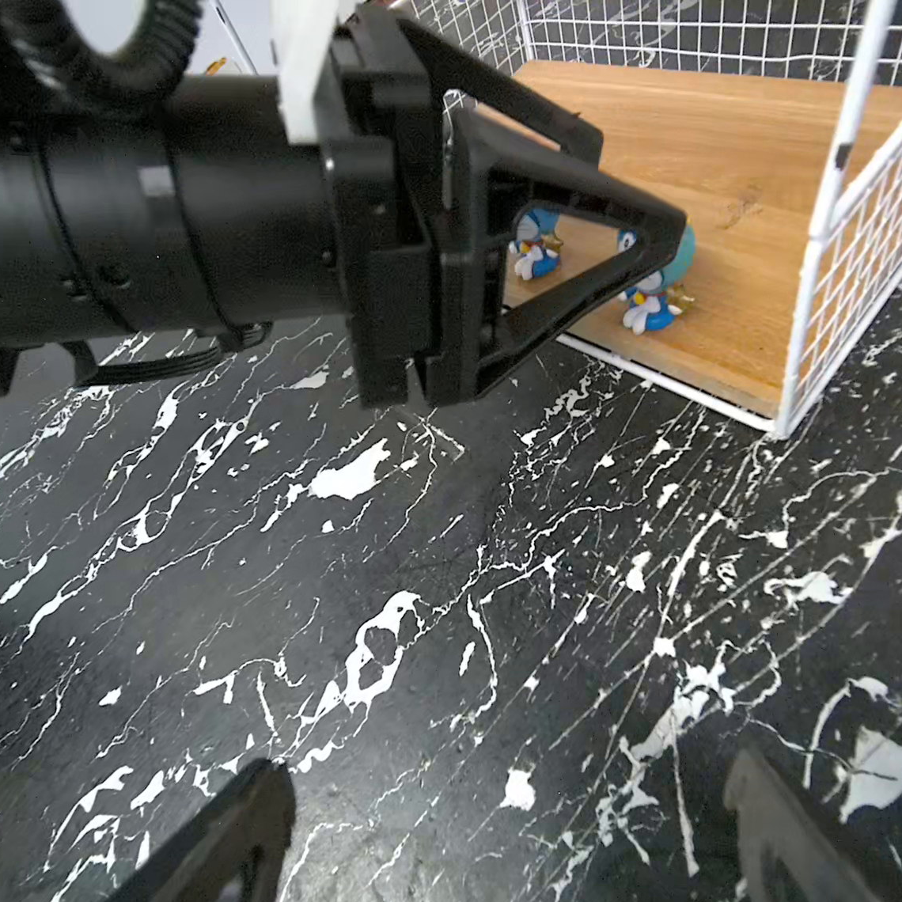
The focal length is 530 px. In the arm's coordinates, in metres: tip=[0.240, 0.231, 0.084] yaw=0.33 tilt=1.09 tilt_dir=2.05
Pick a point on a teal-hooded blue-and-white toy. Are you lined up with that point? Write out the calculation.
Teal-hooded blue-and-white toy: at (658, 298)
Going straight down, the gripper lands at: (585, 821)
Offset right in the image ≈ 0.046 m
Offset up in the image ≈ 0.174 m
Image right, in the arm's axes = (cos(yaw), sin(yaw)) = (cos(0.33), sin(0.33)) = (0.946, 0.324)
Image up, in the arm's axes = (-sin(yaw), cos(yaw)) = (-0.324, 0.946)
Move = offset right × image right + offset up × image up = 0.046 × (0.946, 0.324) + 0.174 × (-0.324, 0.946) = (-0.013, 0.180) m
Goal = tip + move = (0.240, 0.231) + (-0.013, 0.180) = (0.227, 0.411) m
Distance to move = √((-0.013)² + 0.180²) = 0.180 m
Lined up (within 0.02 m)? 0.180 ≥ 0.02, so no
